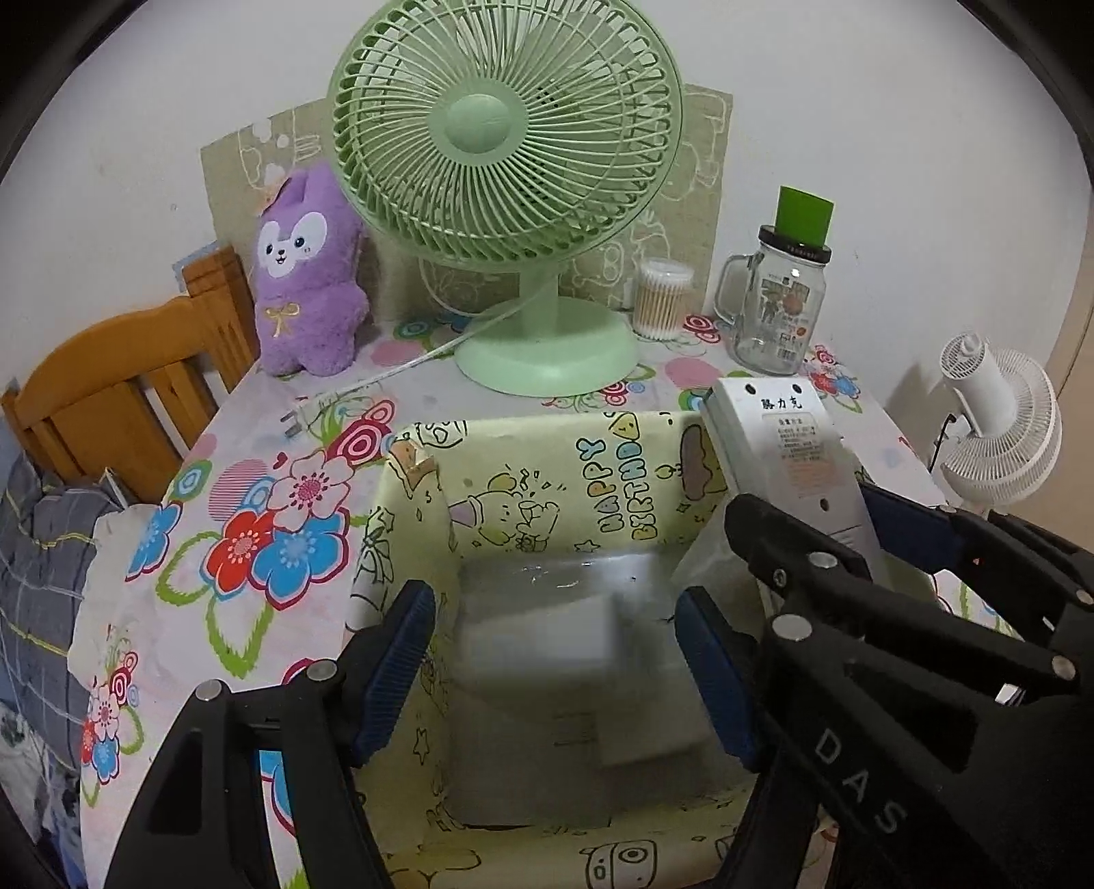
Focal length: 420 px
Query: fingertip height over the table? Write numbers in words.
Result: seven centimetres
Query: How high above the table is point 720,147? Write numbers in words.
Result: twenty-one centimetres
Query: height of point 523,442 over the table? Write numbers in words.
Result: nine centimetres
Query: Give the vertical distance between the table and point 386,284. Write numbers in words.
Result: five centimetres
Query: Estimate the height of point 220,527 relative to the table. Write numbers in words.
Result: zero centimetres
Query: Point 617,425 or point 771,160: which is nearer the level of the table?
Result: point 617,425
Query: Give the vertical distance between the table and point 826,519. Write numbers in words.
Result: ten centimetres
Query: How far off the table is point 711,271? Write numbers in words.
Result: six centimetres
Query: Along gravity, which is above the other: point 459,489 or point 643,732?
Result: point 459,489
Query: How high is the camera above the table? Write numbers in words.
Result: nineteen centimetres
